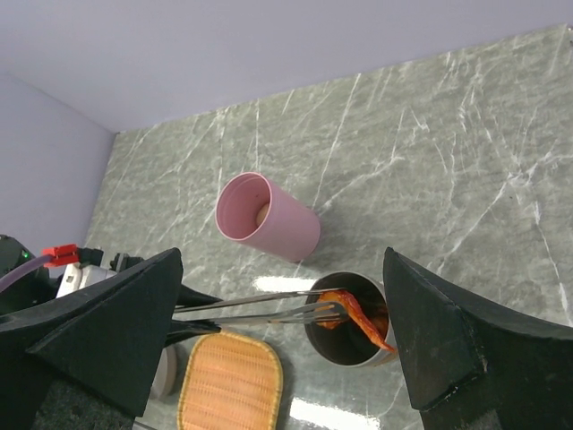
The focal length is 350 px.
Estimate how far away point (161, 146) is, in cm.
93.4
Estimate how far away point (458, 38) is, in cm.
58.4
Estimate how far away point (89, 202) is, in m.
1.024
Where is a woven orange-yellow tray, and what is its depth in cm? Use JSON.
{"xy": [231, 391], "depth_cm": 59.5}
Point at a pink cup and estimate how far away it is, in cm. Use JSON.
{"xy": [287, 235], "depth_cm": 54.1}
